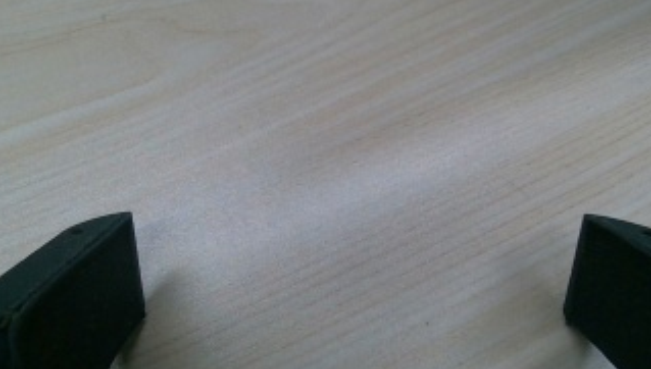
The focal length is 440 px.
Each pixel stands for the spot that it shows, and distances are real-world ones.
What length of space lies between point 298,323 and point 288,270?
1.3 centimetres

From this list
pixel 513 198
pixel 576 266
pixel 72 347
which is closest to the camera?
pixel 72 347

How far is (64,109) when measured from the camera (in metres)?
0.123

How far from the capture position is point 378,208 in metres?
0.111

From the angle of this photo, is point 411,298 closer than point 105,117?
Yes

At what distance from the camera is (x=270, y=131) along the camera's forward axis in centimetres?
12.1

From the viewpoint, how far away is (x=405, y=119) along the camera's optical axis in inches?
4.89

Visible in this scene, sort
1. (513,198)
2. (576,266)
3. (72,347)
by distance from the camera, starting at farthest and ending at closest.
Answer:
(513,198) → (576,266) → (72,347)

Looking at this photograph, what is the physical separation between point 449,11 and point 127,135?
0.105 meters

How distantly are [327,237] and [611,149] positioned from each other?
0.081 meters

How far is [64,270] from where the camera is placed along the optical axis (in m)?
0.063

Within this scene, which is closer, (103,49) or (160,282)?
(160,282)

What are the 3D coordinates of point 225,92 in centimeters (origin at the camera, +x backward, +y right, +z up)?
(-12.7, -2.9, 2.6)

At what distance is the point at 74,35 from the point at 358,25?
0.088 m

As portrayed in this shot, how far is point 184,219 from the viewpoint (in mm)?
108

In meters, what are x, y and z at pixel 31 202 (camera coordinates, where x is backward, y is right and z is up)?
(-0.108, -0.074, -0.005)

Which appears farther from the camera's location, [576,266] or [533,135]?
[533,135]

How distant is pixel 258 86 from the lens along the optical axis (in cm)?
12.8

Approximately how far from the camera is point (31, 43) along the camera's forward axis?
0.439 ft

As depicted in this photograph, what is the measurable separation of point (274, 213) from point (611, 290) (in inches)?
2.80

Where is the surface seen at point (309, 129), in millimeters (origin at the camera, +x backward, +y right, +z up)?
(-122, -5, 15)

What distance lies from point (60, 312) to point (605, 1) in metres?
0.174

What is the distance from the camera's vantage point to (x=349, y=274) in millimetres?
103
